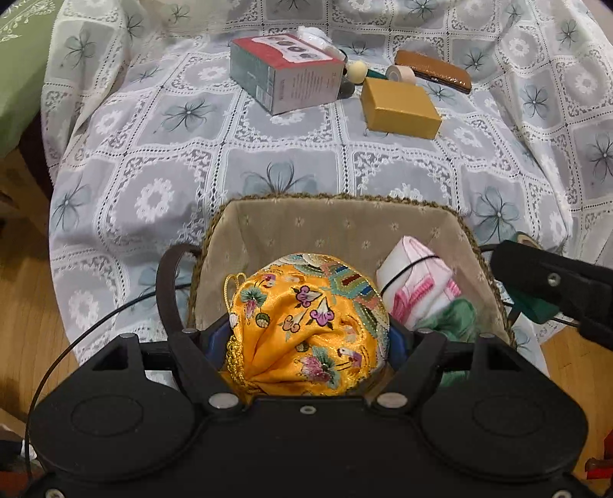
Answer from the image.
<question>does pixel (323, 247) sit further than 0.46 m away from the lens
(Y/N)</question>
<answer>N</answer>
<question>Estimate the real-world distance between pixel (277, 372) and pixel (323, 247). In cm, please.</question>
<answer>18.6</answer>
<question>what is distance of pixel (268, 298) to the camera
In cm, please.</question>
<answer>10.9</answer>
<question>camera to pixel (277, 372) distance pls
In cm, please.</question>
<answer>9.8</answer>
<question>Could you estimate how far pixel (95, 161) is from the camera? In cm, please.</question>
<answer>25.9</answer>
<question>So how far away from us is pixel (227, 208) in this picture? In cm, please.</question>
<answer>23.4</answer>
